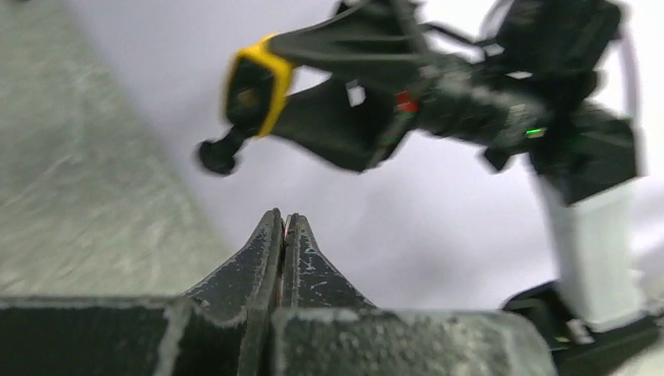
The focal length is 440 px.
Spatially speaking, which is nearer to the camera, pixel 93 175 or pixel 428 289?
pixel 93 175

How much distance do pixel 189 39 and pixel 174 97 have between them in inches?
4.12

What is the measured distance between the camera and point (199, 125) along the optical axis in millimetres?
760

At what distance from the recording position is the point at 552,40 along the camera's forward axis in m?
0.280

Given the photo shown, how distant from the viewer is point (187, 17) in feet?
2.418

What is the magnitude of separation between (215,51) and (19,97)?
1.043 feet

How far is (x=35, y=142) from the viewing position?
48.6 cm

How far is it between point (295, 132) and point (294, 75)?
38 mm

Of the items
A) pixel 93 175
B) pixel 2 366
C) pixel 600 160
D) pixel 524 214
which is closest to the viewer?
pixel 2 366

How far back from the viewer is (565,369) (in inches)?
17.49

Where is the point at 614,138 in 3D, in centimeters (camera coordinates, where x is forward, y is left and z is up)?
(31.3, -19.6, 3.5)

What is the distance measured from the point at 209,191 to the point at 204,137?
0.315 ft

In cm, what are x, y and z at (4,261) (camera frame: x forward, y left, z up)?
(37.4, 29.2, -6.6)

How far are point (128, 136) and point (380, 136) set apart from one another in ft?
1.718

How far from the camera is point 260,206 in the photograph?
0.763 meters

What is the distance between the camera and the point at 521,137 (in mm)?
313

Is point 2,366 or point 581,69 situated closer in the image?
point 2,366

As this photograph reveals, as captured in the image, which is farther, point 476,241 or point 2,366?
point 476,241

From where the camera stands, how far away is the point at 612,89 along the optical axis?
0.686 metres

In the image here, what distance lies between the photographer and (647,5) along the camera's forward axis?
658 millimetres

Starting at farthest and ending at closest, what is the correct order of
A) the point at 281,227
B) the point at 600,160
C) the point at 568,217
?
the point at 568,217
the point at 600,160
the point at 281,227

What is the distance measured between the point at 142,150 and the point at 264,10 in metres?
0.305

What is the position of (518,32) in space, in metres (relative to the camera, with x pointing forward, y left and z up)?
(0.286, -0.120, 0.101)
